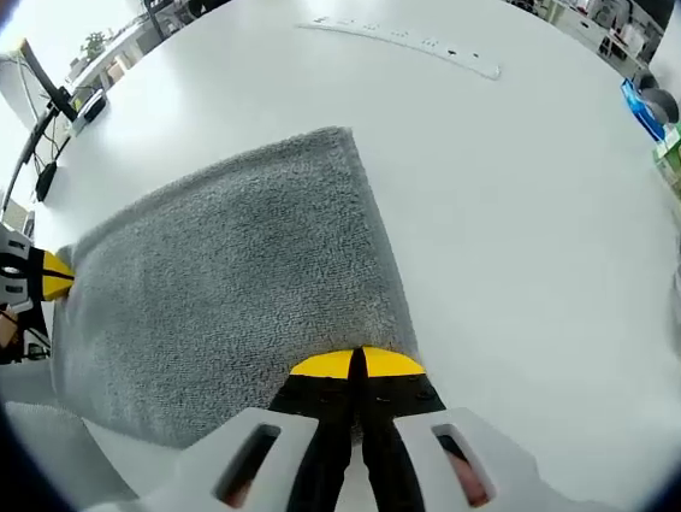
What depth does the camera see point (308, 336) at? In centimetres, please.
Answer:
11.6 cm
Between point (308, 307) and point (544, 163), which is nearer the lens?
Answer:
point (308, 307)
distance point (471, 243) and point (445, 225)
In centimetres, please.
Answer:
1.9 cm
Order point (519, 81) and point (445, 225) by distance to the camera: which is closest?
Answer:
point (445, 225)
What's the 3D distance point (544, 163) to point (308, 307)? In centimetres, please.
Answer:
21.0 cm
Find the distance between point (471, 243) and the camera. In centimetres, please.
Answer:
13.7 cm
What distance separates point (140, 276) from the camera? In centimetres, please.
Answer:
12.8 cm
